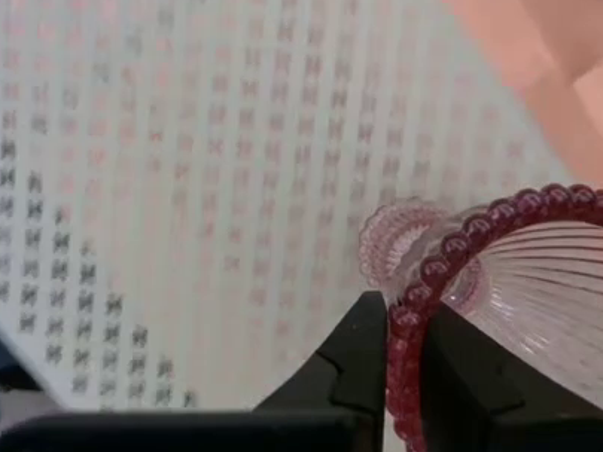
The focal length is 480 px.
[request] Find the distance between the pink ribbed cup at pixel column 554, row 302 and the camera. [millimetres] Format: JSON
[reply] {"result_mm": 124}
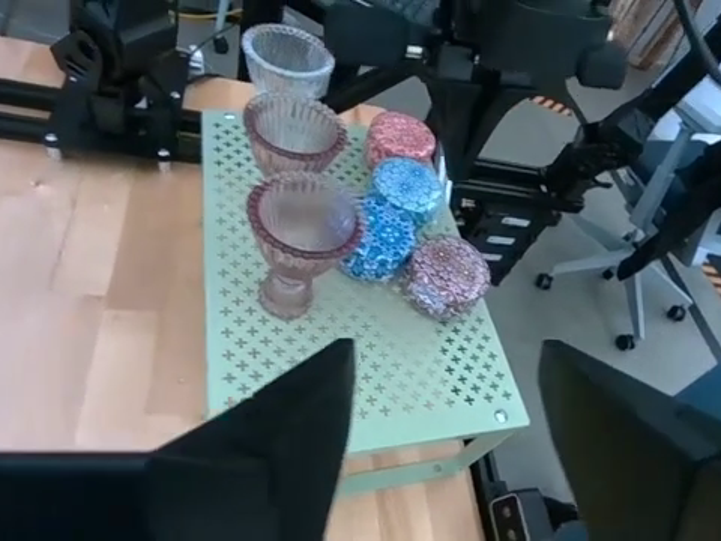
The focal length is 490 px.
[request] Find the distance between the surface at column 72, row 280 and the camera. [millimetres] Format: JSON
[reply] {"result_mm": 468}
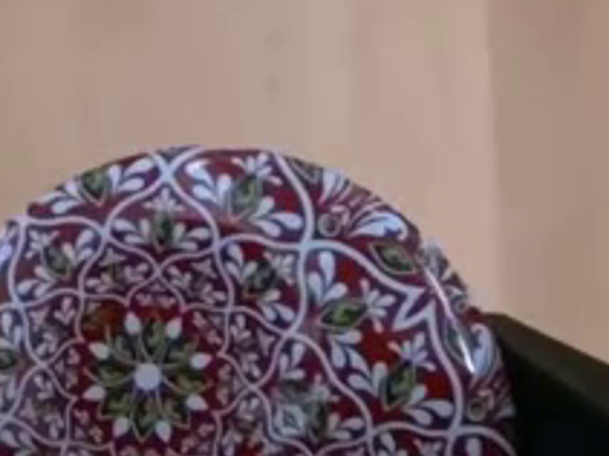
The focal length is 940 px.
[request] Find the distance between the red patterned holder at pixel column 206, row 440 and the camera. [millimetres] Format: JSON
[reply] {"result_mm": 85}
